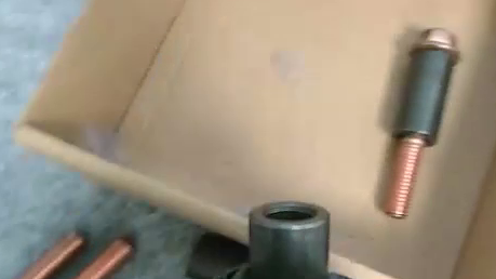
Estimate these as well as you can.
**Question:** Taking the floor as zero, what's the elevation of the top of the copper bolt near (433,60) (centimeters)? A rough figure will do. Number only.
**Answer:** 2

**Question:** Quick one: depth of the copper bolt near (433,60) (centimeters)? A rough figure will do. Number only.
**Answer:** 19

